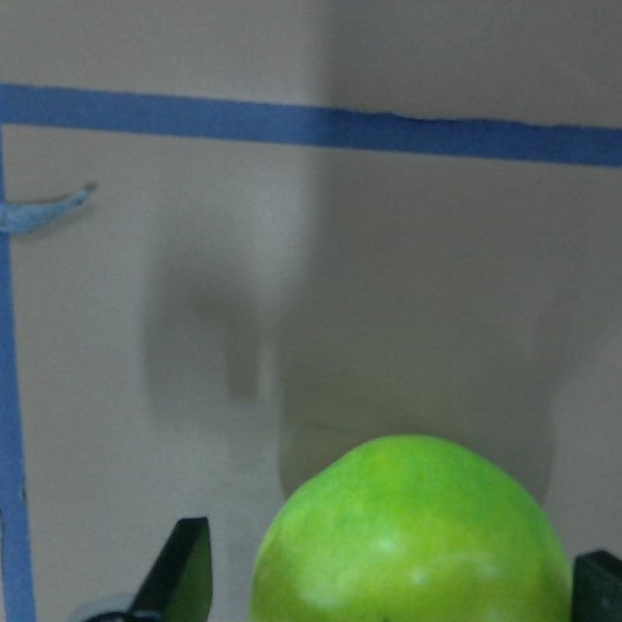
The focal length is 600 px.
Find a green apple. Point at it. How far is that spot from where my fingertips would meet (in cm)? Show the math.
Where the fingertips would meet: at (389, 528), depth ≈ 16.0 cm
Green apple: at (412, 530), depth ≈ 14.3 cm
Ahead = object depth - fingertip depth = 14.3 - 16.0 = -1.7 cm
Right of the fingertips ≈ 0.4 cm
Down from the fingertips ≈ -0.6 cm
Distance = √(ahead² + right² + down²) = √((-1.7)² + 0.4² + (-0.6)²) = 1.8 cm
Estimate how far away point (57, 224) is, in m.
0.160
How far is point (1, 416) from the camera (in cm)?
17.5
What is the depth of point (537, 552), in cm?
14.8
